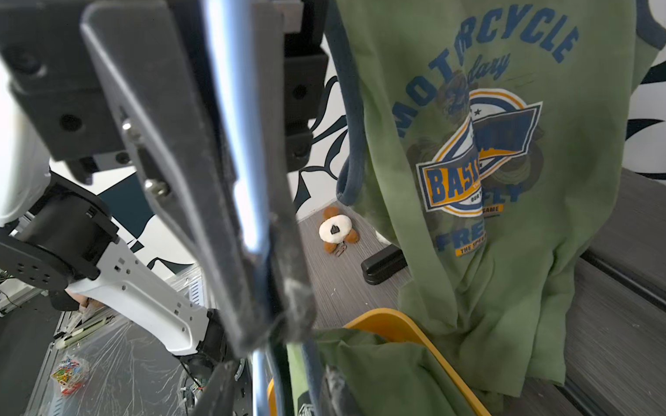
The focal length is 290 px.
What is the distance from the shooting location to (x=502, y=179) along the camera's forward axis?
41.4cm

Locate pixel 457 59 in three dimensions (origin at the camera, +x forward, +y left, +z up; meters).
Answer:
(0.275, -0.104, 0.119)

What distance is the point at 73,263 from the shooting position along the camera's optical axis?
0.266m

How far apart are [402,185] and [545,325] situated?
254 mm

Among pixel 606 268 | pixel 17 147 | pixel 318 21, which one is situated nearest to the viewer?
pixel 318 21

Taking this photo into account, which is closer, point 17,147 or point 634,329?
point 17,147

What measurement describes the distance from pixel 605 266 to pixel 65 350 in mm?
1145

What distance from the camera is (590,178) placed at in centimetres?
38.8

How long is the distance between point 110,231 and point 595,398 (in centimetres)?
59.7

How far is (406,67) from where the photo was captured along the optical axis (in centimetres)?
26.3

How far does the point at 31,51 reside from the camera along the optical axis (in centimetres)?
6.3

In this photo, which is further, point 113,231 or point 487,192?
point 487,192

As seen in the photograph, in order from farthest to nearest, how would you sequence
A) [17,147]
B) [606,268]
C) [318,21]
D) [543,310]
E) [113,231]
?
[606,268] → [543,310] → [113,231] → [17,147] → [318,21]

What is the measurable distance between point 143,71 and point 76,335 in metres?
0.978

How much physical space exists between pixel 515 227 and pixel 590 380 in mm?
184

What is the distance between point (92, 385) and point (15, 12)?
828 mm

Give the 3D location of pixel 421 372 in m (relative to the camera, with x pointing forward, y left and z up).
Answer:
(0.385, -0.105, -0.191)

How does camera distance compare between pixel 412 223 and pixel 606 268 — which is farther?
pixel 606 268

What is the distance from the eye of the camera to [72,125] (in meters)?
0.081

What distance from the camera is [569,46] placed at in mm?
334

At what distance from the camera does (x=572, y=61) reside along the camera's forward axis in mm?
340

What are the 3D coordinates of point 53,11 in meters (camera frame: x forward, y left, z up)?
(0.061, 0.068, 0.045)

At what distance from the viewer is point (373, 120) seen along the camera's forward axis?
27.9 centimetres
